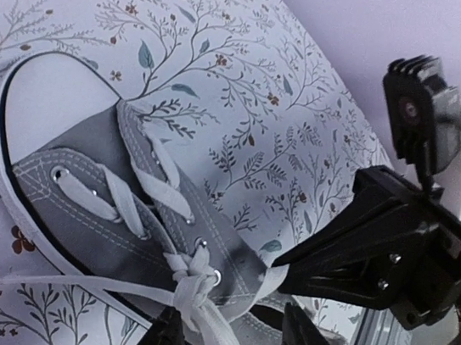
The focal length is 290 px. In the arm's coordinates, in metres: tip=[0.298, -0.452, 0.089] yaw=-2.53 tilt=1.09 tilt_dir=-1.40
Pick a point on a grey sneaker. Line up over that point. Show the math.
Grey sneaker: at (92, 186)
Going straight down, the gripper lands at: (189, 316)
Error right in the picture ≈ -0.048 m
Error up in the picture ≈ 0.052 m
Picture right, in the arm's axes = (cos(yaw), sin(yaw)) = (cos(-2.53), sin(-2.53)) = (-0.819, -0.574)
Picture up, in the arm's axes = (-sin(yaw), cos(yaw)) = (0.574, -0.819)
Move = error right × picture right + error up × picture up = -0.048 × (-0.819, -0.574) + 0.052 × (0.574, -0.819) = (0.069, -0.015) m
Goal = tip + move = (0.298, -0.452) + (0.069, -0.015) = (0.367, -0.467) m
Distance to move = √(0.069² + (-0.015)²) = 0.071 m
Lined up before moving (within 0.02 m)? 0.071 ≥ 0.02, so no
